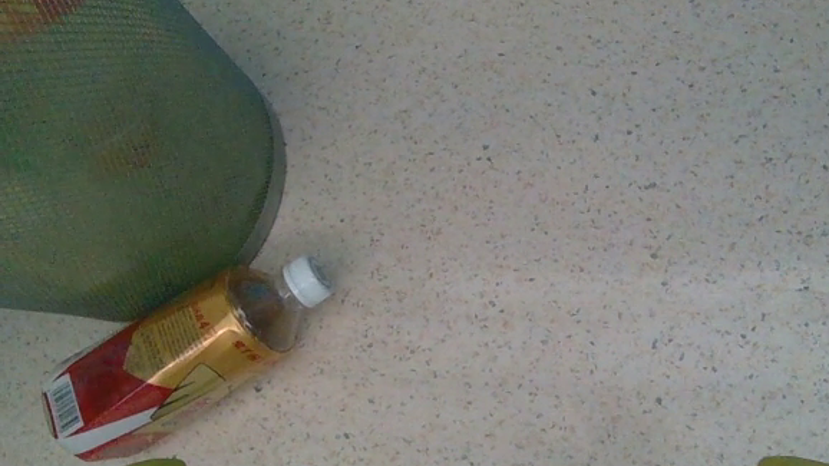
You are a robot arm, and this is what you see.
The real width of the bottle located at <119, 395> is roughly 2.5 inches.
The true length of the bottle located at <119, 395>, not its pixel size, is 7.2 inches.
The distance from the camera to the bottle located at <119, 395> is 12.7 inches.
